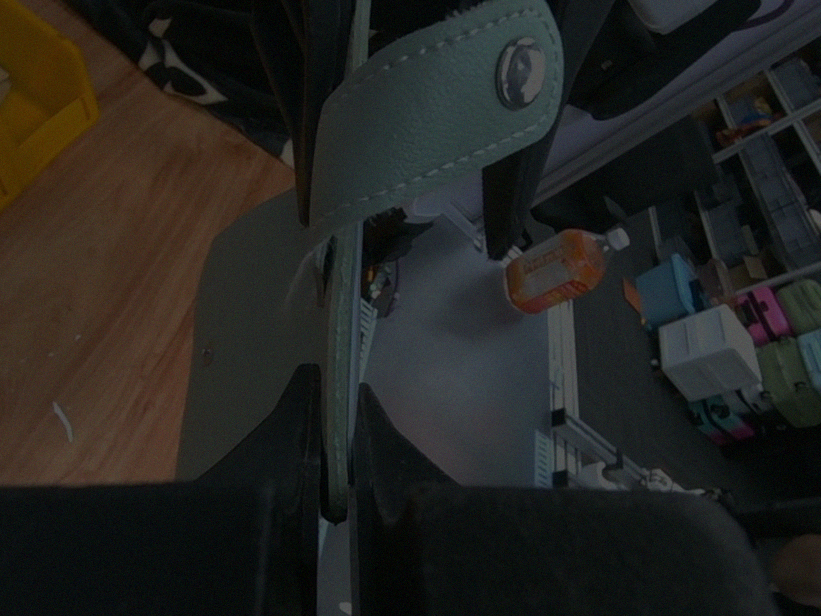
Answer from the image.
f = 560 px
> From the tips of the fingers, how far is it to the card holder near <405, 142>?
2.7 inches.
